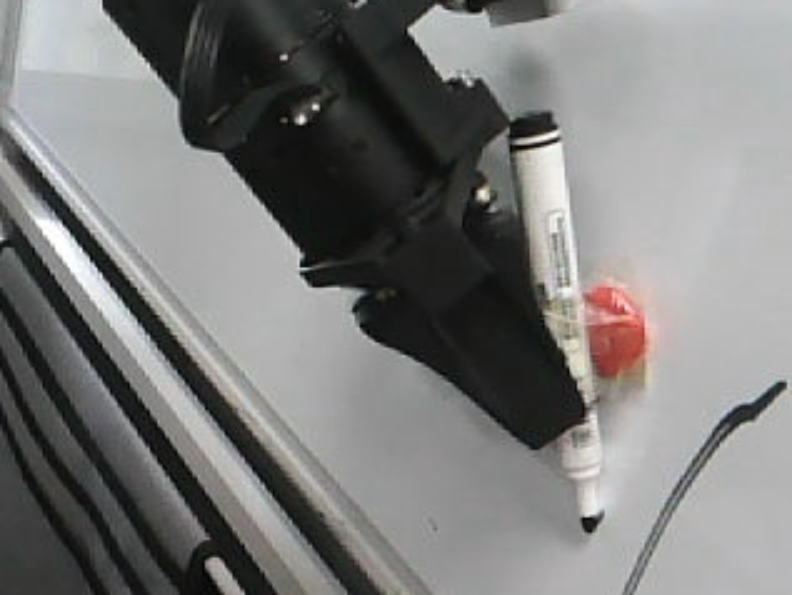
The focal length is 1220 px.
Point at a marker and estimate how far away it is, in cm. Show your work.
Pixel: (535, 136)
Edge pixels: (531, 116), (590, 532)
Size in pixels = √((590 - 531)² + (532 - 116)²) = 420 px
Real size ≈ 13.5 cm
Depth = focal length × real size / size in pixels = 1220 × 13.5 / 420 = 39.2 cm
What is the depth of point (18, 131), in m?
0.914
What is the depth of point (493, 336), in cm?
36.4
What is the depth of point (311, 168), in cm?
34.4
